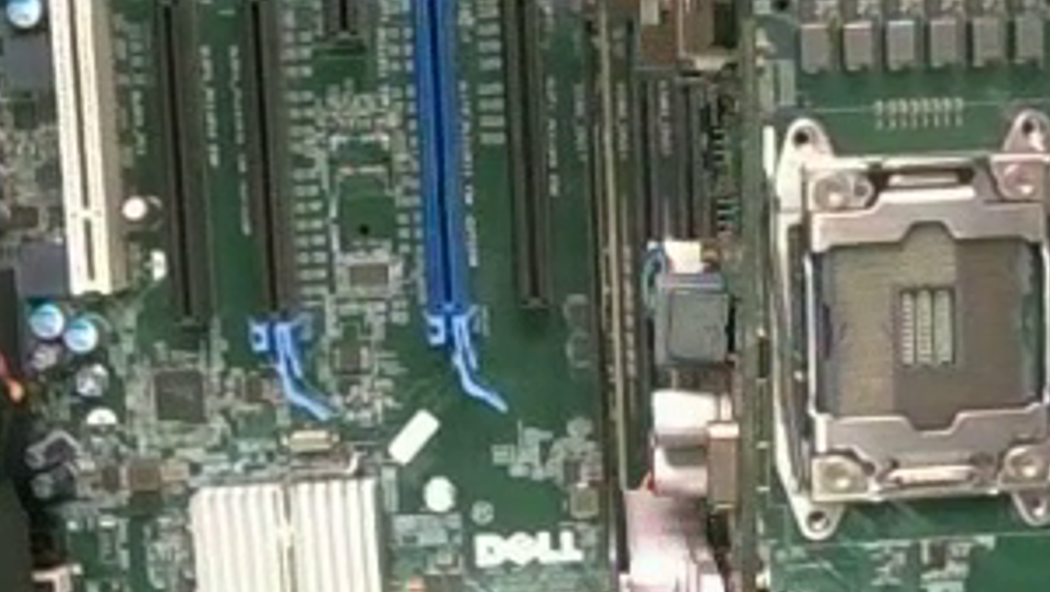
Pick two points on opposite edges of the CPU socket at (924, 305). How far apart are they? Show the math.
Real size ~ 8.2 cm
Opposite edges: (920, 159), (931, 495)
Size in pixels = sqrt((931 - 920)**2 + (495 - 159)**2) = 336 px
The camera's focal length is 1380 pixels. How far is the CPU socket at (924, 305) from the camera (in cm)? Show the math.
Depth = focal length * real size / size in pixels = 1380 * 8.2 / 336 = 33.7 cm
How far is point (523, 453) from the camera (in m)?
0.336
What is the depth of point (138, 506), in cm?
33.2
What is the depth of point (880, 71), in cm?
33.2
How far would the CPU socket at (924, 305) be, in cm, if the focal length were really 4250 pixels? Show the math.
Depth = focal length * real size / size in pixels = 4250 * 8.2 / 336 = 103.7 cm
